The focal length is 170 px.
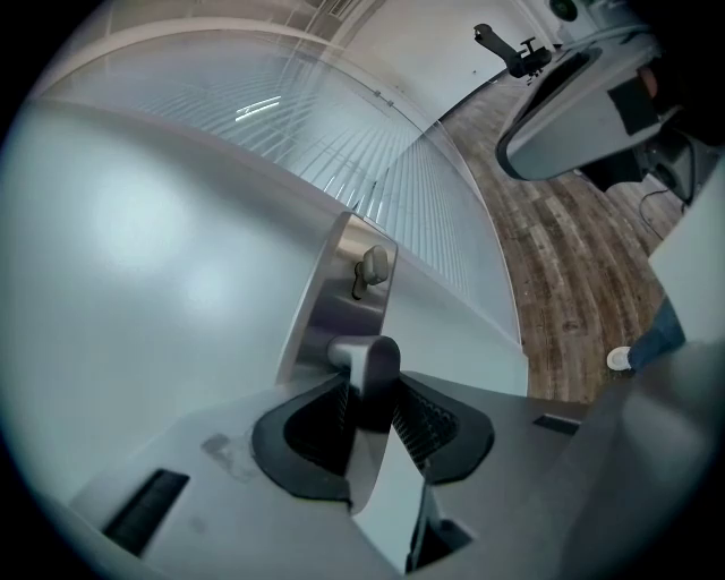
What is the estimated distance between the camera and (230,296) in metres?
0.14

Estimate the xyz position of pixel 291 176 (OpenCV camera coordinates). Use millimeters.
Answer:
(-88, -138, 178)

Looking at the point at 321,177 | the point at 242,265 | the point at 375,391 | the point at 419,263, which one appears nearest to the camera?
the point at 375,391

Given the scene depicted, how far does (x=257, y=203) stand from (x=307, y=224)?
0.06 metres

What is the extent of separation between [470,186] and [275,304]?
148.4cm

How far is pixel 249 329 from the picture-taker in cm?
13.9

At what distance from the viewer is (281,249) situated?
174 mm

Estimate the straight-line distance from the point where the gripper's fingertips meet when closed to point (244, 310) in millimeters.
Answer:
128

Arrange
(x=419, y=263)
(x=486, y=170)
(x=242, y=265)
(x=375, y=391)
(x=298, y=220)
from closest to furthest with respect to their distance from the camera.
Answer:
(x=375, y=391) < (x=242, y=265) < (x=298, y=220) < (x=419, y=263) < (x=486, y=170)

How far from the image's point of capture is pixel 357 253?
0.14 metres

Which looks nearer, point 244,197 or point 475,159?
point 244,197

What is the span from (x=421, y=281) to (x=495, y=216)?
1.28m

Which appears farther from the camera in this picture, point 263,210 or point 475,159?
point 475,159

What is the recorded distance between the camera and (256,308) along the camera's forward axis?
0.483 ft

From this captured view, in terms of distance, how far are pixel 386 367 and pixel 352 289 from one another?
62 millimetres

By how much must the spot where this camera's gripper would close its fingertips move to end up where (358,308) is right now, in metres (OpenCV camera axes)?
(-0.012, -0.038, 0.019)

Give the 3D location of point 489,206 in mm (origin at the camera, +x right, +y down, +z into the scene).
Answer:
(1006, -652, 1107)

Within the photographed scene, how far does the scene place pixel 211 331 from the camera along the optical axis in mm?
118

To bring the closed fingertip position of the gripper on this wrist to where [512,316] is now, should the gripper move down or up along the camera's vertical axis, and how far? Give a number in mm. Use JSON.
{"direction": "down", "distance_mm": 86}

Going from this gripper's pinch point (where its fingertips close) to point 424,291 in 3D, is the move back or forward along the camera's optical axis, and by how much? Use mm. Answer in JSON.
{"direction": "forward", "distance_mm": 163}

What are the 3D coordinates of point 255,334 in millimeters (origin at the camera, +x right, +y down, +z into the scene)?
(-100, 43, 140)

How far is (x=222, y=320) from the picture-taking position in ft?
0.42

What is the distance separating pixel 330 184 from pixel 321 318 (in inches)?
8.78

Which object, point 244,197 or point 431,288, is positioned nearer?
point 244,197

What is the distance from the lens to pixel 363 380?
0.09m

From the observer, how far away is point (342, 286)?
12.7 centimetres

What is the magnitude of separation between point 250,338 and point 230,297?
0.04 m
